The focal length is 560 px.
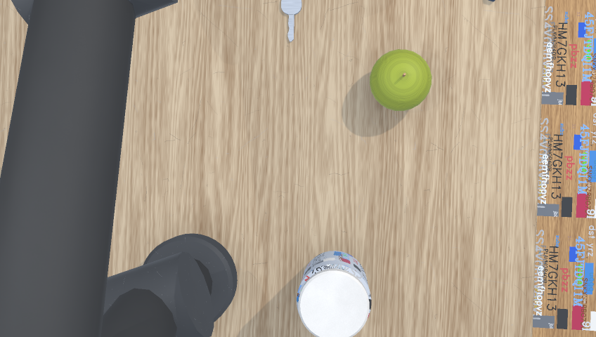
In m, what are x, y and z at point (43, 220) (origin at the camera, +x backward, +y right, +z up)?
(-0.284, -0.128, -0.026)

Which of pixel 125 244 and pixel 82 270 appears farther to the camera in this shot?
pixel 125 244

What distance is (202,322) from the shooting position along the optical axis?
49.7cm

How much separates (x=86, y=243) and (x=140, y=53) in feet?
1.35

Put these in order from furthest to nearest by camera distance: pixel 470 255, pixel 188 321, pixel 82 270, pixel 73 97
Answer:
pixel 470 255 → pixel 188 321 → pixel 73 97 → pixel 82 270

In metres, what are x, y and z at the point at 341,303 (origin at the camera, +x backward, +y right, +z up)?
(-0.525, 0.041, -0.126)

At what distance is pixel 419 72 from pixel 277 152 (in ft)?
0.60

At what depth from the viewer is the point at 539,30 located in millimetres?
626

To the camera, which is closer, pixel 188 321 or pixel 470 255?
pixel 188 321

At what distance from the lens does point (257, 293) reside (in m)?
0.65

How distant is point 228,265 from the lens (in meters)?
0.62

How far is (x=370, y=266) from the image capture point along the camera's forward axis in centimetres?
63.9

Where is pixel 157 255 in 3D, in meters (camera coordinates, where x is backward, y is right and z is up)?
(-0.621, -0.155, -0.096)

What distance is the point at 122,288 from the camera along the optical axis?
0.48m

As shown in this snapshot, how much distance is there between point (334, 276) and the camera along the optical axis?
52.6 centimetres

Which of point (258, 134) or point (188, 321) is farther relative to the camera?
point (258, 134)

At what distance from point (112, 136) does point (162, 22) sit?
0.37 m

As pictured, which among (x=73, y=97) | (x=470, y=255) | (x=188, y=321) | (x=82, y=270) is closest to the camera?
(x=82, y=270)

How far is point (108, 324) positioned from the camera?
411 millimetres

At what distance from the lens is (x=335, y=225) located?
0.64 m

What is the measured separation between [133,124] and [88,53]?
0.35 metres

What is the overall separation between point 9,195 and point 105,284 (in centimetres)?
6.8

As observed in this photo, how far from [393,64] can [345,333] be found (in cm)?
27.2
